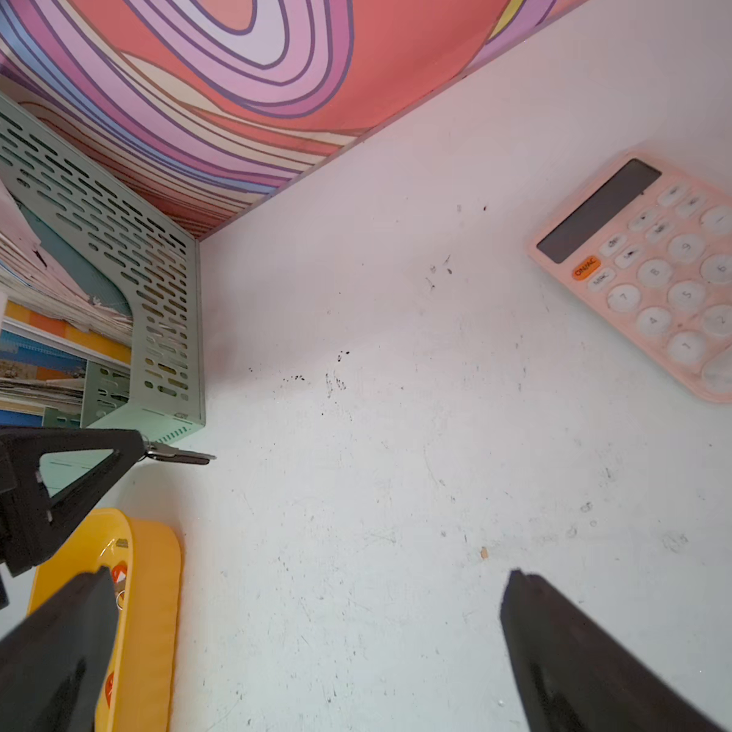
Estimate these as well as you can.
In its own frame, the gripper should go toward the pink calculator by 0.224 m right and 0.021 m up.
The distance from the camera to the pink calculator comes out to 0.226 m.
